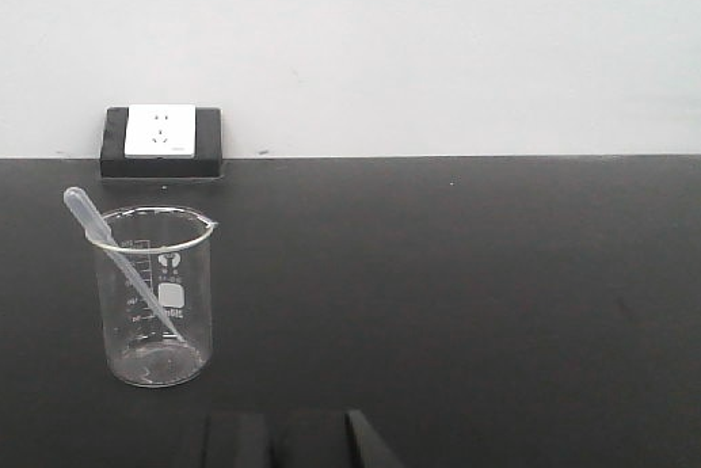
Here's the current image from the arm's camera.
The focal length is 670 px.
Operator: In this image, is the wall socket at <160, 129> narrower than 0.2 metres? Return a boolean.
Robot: true
